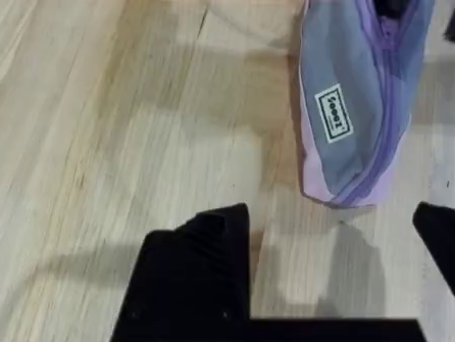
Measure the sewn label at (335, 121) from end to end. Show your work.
Actual span ≈ 4.0 cm
Edges: (326, 89), (341, 139)
Span in pixels = sqrt((341 - 326)^2 + (139 - 89)^2) = 52 px
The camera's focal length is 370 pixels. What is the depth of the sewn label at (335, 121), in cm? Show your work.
Depth = focal length * actual span / span in pixels = 370 * 4.0 / 52 = 28.5 cm
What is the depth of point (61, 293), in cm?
26.5
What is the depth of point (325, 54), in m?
0.278
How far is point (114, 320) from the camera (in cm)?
26.6
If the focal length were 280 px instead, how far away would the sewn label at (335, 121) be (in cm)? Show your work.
Depth = focal length * actual span / span in pixels = 280 * 4.0 / 52 = 21.5 cm
